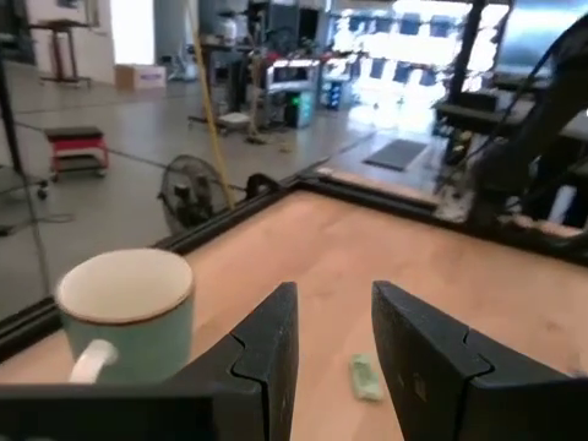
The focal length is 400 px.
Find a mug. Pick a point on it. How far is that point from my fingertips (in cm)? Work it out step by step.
Where the fingertips would meet: at (332, 294), depth: about 11.0 cm
Mug: at (125, 294), depth: about 27.0 cm
Ahead = object depth - fingertip depth = 27.0 - 11.0 = 16.0 cm
Right of the fingertips: about -12.7 cm
Down from the fingertips: about 2.9 cm
Distance = sqrt(ahead^2 + right^2 + down^2) = sqrt(16.0^2 + (-12.7)^2 + 2.9^2) = 20.6 cm
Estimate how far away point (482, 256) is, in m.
0.639
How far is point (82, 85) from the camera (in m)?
5.951
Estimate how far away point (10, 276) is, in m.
1.871
